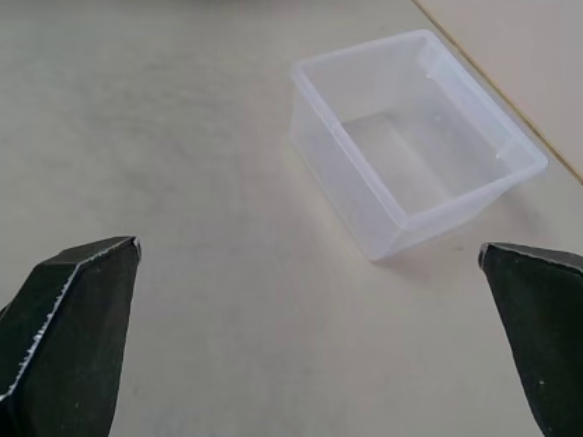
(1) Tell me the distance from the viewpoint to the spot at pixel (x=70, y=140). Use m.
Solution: Roughly 0.248 m.
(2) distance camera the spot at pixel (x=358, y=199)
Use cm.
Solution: 23.9 cm from the camera.
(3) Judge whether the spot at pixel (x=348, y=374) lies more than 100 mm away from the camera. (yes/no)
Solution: Yes.
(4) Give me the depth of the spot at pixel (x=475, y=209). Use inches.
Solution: Looks like 9.9 in.
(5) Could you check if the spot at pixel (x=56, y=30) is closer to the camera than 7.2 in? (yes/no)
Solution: No.
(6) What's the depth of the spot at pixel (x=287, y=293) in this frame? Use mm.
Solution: Close to 232 mm.
